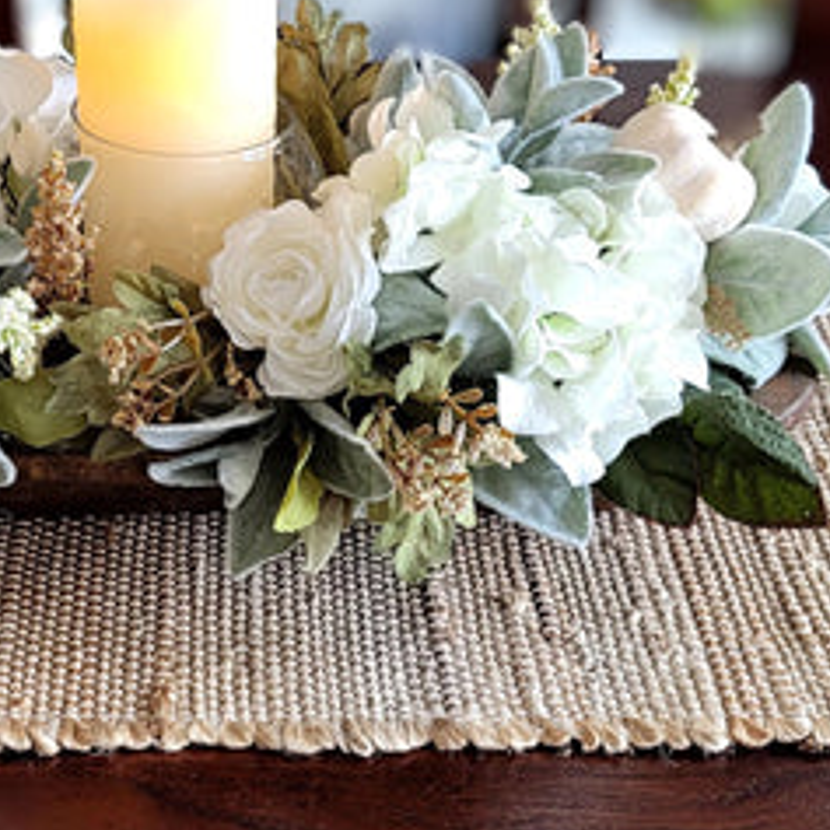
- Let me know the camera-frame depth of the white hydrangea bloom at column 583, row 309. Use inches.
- 39 in
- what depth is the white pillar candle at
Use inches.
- 42 in
